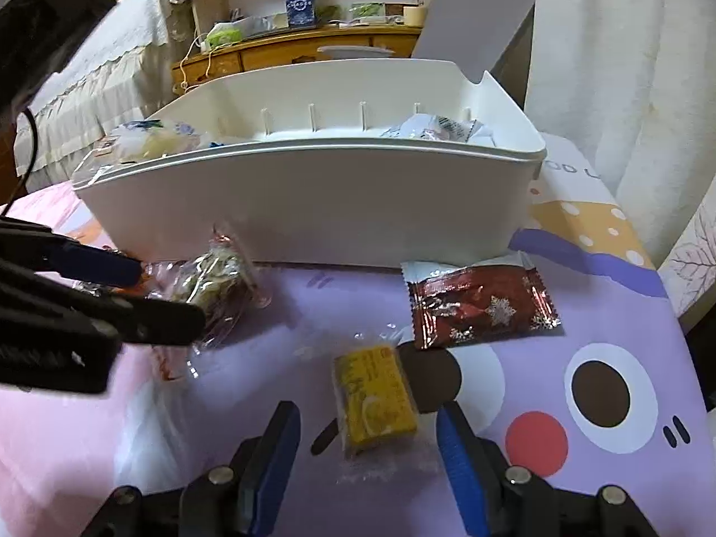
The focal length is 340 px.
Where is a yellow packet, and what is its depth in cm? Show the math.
Pixel: (377, 408)
Opposite edges: (339, 407), (407, 385)
Size in pixels = sqrt((407 - 339)**2 + (407 - 385)**2) = 71 px
Real size ~ 2.9 cm
Distance = focal length * real size / size in pixels = 340 * 2.9 / 71 = 13.9 cm
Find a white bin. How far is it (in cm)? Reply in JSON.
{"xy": [309, 183], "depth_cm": 15.5}
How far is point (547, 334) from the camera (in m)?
0.172
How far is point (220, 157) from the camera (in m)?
0.144
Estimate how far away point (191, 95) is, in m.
0.276
